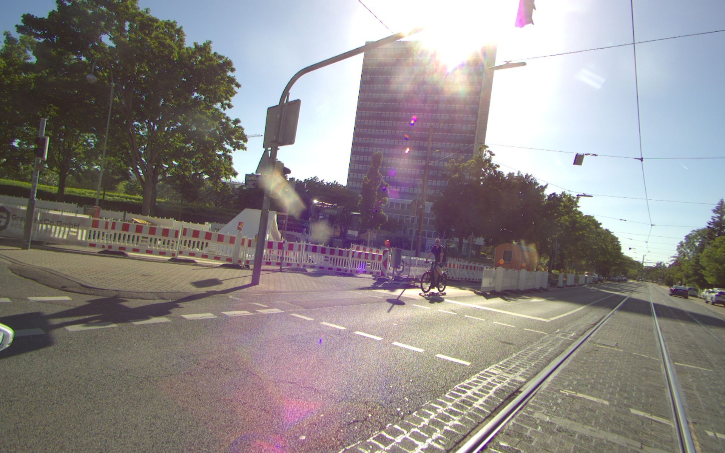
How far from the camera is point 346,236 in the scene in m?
25.8

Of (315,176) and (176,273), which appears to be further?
(315,176)

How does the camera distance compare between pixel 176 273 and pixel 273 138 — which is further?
pixel 273 138

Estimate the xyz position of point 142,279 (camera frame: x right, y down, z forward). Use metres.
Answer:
(-4.65, 0.86, 7.82)

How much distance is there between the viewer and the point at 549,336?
797 centimetres

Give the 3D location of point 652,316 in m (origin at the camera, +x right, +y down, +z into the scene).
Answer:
(12.13, 3.25, 15.66)

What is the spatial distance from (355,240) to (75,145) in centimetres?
2476

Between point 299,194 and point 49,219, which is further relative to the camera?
point 299,194

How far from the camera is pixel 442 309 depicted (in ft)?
31.9

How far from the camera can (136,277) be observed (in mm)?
7838

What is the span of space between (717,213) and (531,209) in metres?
71.0

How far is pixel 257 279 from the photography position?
31.0 ft

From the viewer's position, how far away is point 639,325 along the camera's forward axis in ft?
40.3

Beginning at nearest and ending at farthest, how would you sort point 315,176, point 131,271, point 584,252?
point 131,271, point 315,176, point 584,252

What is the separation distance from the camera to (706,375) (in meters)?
6.53

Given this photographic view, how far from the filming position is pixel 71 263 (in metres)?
8.64

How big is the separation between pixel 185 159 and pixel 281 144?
14515 mm

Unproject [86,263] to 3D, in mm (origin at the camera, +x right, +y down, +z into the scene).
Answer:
(-6718, 619, 9023)

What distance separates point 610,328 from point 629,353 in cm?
347

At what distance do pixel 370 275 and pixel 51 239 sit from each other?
38.1 feet

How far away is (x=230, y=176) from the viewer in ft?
95.3

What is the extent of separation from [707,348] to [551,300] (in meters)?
7.22

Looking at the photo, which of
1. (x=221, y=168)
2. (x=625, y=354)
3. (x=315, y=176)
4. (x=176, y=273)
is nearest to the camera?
(x=625, y=354)
